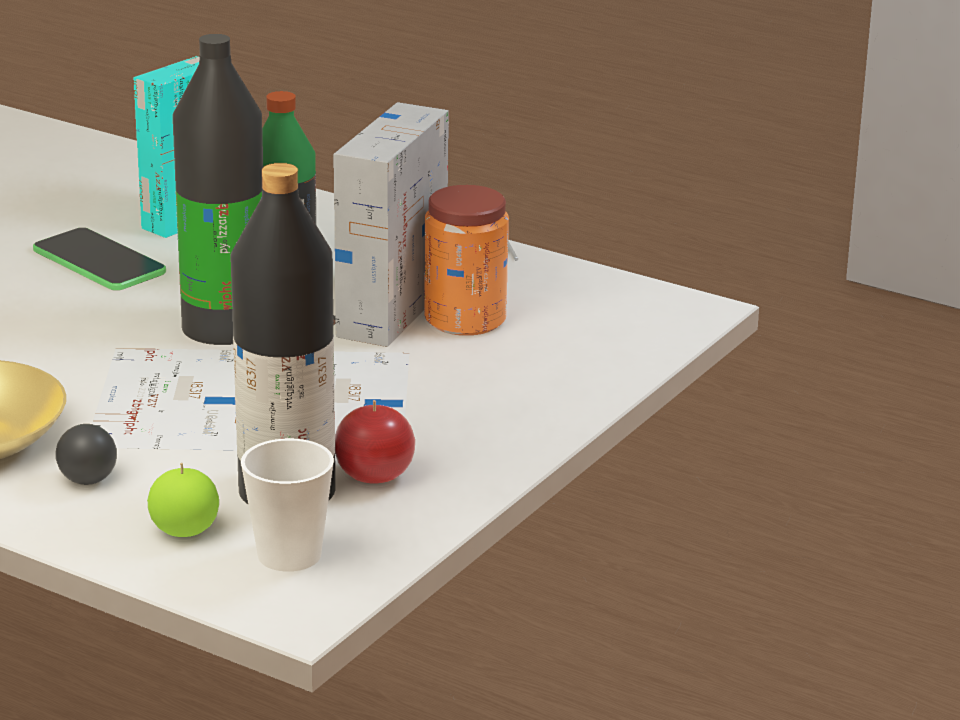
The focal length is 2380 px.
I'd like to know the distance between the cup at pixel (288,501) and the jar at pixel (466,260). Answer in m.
0.49 m
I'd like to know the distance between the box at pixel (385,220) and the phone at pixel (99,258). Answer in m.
0.39 m
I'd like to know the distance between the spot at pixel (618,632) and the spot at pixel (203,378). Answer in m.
0.98 m
